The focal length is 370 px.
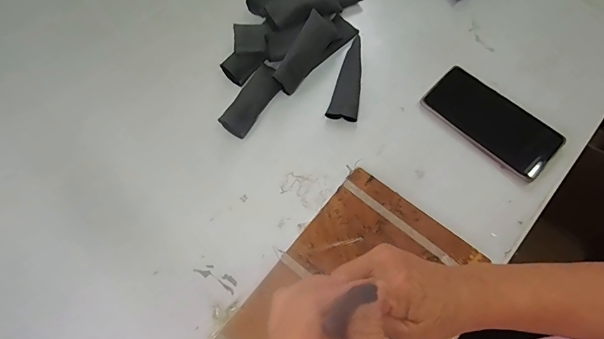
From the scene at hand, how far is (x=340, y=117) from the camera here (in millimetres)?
468

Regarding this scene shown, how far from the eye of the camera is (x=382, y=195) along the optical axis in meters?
0.422

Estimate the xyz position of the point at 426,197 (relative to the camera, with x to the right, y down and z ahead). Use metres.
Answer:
(0.150, 0.034, 0.438)

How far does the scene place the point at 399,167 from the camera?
1.467 feet

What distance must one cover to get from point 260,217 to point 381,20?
0.327 m

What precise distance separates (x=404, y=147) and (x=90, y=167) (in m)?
0.379

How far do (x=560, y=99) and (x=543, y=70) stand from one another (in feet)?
0.178

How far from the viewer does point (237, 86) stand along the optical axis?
50.8 cm

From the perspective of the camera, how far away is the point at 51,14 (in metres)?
0.593

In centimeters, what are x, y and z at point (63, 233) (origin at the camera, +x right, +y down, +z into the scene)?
(-27.2, 7.4, 44.7)

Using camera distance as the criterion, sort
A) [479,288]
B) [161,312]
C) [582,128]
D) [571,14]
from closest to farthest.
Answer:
[479,288]
[161,312]
[582,128]
[571,14]

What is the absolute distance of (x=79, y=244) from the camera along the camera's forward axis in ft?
1.456

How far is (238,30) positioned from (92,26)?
230mm

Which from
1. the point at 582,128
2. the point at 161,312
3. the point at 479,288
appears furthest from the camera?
the point at 582,128

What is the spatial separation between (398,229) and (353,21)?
0.311 metres

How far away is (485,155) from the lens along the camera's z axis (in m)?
0.433

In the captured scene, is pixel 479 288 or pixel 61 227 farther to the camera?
pixel 61 227

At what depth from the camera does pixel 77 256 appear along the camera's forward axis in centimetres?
44.0

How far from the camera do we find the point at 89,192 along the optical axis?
1.515 feet

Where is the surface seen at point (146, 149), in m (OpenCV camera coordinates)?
(-0.193, -0.025, 0.484)

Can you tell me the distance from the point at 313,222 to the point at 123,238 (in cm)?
22.3

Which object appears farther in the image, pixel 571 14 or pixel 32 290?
pixel 571 14

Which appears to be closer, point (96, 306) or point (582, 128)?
point (96, 306)
